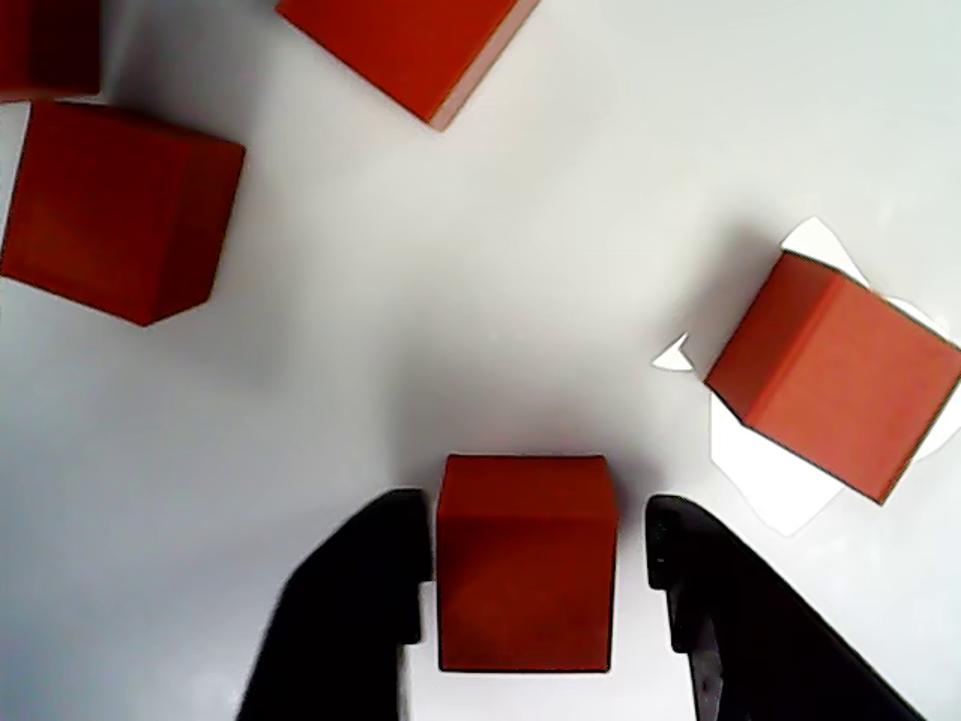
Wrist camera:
what is distance of the neighbour at (x=832, y=376) to the camera -> 89 mm
Determine whether the cube at (x=526, y=559) is narrower than 10 mm. -> no
So how far away from us is the cube at (x=526, y=559) in this picture? -> 92 mm
